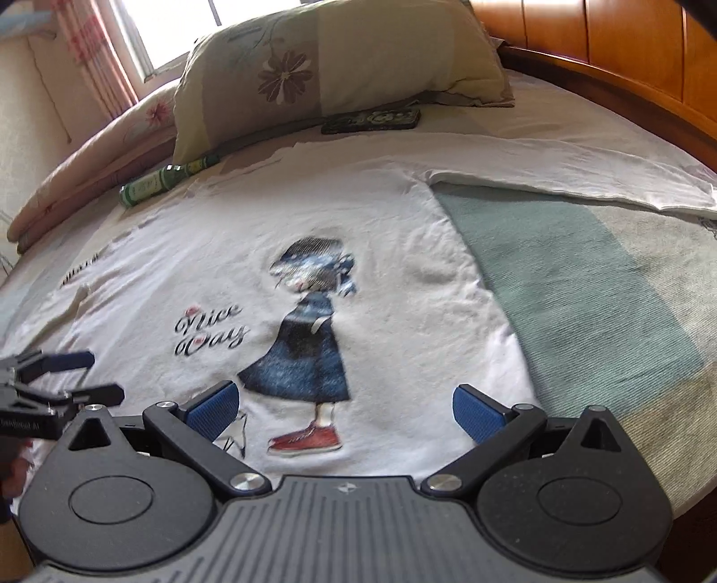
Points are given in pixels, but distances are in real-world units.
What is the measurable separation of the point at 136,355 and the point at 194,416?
7.97 inches

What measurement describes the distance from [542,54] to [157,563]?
946mm

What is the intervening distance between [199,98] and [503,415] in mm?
706

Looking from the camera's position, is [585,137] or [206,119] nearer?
[585,137]

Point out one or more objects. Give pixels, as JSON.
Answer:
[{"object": "wooden headboard", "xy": [628, 54]}]

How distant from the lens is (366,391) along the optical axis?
0.594ft

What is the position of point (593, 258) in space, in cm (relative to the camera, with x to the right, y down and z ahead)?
(17.5, -3.5, 18.9)

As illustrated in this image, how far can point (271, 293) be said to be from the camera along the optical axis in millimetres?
251

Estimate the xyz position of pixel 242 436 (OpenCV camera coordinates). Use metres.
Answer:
(-0.061, 0.074, 0.177)

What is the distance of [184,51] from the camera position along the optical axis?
5.882ft

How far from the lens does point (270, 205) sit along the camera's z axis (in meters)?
0.356

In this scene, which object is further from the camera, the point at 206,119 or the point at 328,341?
the point at 206,119

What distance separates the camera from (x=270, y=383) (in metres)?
0.198

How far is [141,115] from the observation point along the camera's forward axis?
0.674m

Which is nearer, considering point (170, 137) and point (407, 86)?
point (407, 86)

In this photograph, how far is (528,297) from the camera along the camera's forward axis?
0.188 m

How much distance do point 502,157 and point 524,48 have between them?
68.2 cm

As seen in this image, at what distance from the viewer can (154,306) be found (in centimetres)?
28.7
